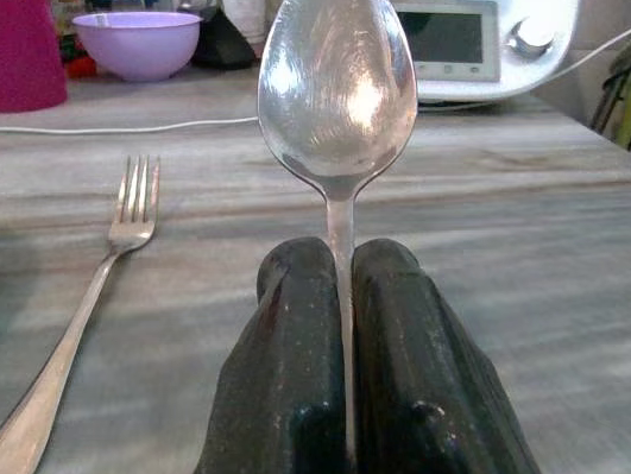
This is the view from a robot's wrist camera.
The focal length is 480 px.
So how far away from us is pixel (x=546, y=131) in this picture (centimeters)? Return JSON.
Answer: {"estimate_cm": 40.5}
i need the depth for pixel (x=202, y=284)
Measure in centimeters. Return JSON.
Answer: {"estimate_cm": 20.4}
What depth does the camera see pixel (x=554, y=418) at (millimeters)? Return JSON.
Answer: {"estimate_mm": 146}
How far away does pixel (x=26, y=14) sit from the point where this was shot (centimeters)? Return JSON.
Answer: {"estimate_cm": 41.3}
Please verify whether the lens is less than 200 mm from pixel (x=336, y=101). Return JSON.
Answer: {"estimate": true}
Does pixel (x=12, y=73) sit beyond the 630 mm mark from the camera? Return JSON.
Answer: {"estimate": false}
